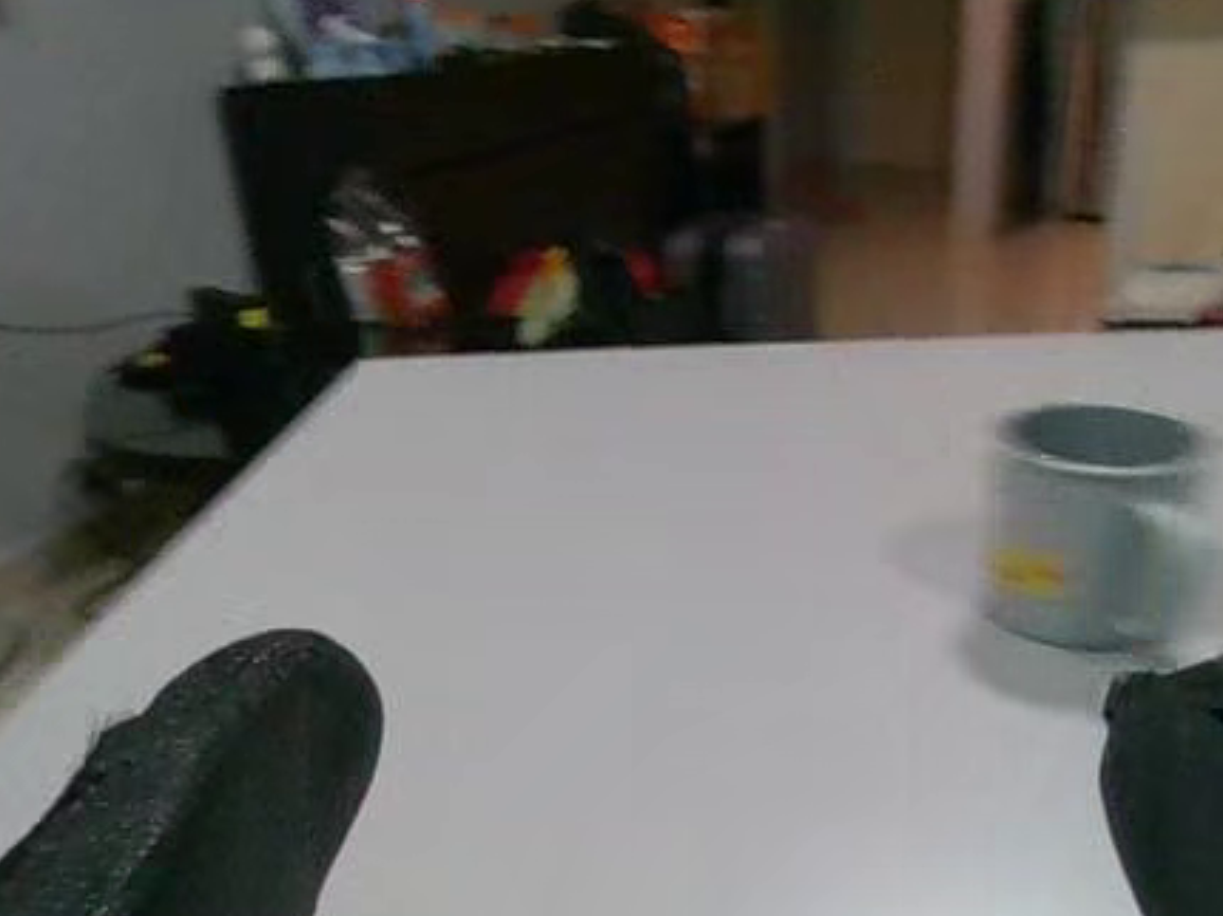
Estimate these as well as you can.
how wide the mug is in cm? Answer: It's about 6.5 cm across.
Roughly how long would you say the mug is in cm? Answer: It's about 9.4 cm long.
